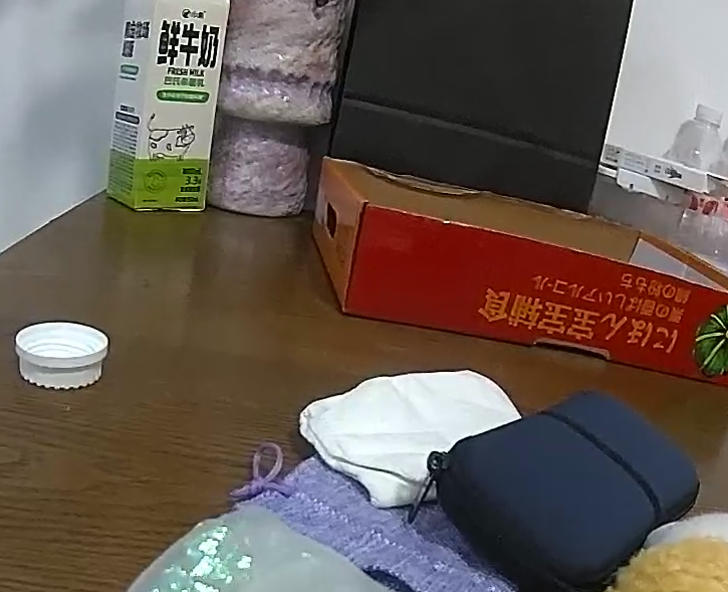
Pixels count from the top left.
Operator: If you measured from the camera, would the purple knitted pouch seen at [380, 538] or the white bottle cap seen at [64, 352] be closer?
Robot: The purple knitted pouch
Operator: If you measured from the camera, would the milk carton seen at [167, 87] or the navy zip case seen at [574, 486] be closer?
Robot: The navy zip case
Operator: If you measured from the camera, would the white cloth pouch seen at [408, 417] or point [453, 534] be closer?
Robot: Point [453, 534]
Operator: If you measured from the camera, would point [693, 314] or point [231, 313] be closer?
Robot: Point [231, 313]
